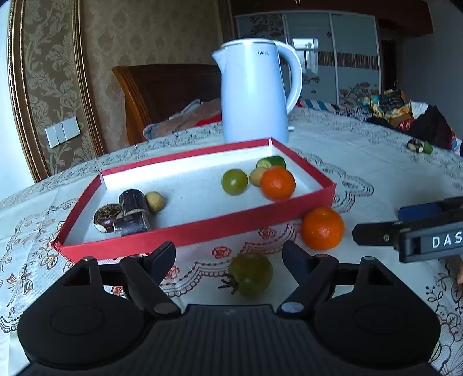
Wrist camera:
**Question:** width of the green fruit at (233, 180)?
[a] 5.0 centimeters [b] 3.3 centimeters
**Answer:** [b] 3.3 centimeters

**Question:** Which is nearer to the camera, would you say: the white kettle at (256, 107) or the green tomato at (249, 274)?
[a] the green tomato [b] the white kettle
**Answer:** [a] the green tomato

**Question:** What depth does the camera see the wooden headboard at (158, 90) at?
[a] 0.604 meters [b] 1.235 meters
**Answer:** [b] 1.235 meters

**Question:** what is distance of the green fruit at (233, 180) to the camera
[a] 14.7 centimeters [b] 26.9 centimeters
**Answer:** [b] 26.9 centimeters

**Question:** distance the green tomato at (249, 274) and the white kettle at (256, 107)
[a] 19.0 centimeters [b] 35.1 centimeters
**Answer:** [b] 35.1 centimeters

